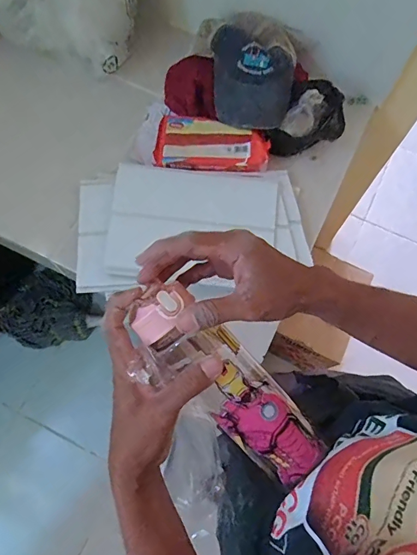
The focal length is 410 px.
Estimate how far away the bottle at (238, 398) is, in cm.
39.7
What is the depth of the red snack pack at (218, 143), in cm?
74.7
